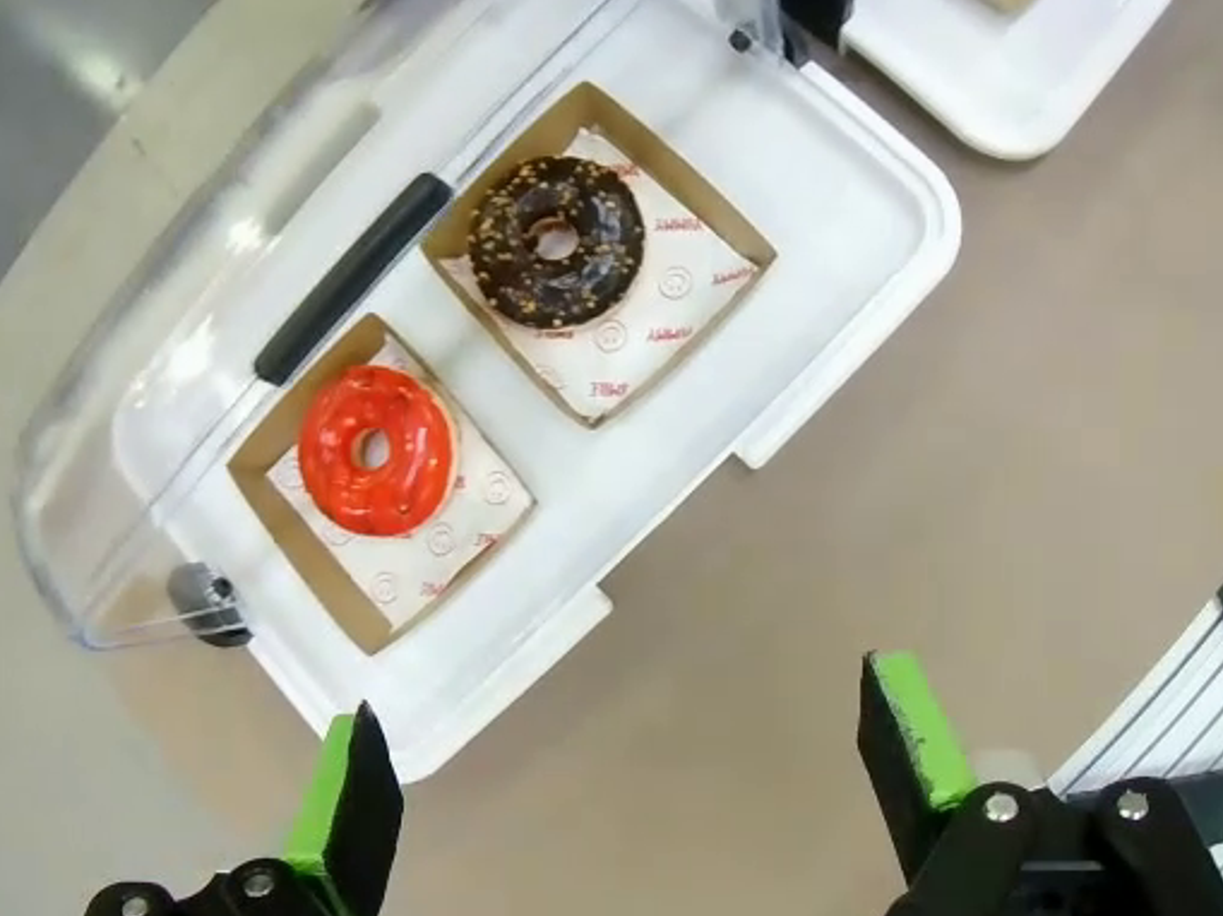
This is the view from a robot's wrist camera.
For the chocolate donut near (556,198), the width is 0.091 meters.
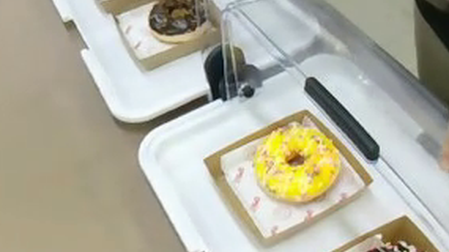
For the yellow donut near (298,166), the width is 0.094 meters.
